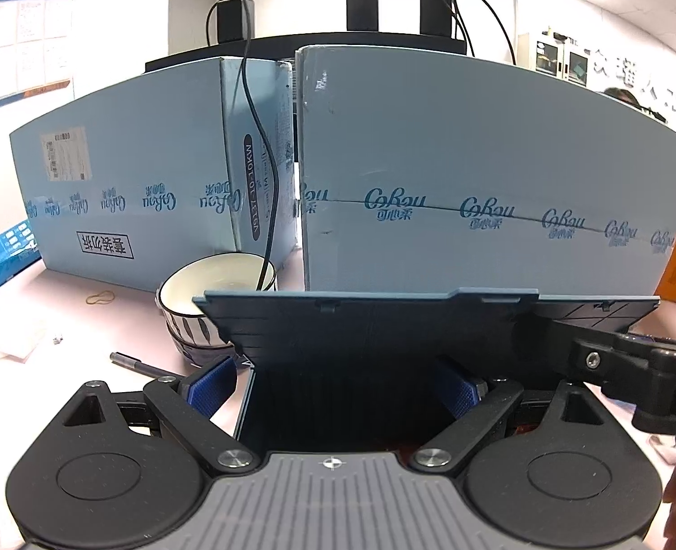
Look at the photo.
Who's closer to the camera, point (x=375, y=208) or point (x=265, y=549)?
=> point (x=265, y=549)
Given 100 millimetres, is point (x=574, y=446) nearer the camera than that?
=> yes
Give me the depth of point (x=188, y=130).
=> approx. 277 millimetres
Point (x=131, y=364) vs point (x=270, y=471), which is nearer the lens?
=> point (x=270, y=471)
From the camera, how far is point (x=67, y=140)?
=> approx. 310 millimetres
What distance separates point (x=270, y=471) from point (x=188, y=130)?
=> approx. 310 millimetres
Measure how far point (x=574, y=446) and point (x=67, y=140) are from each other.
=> approx. 532 millimetres
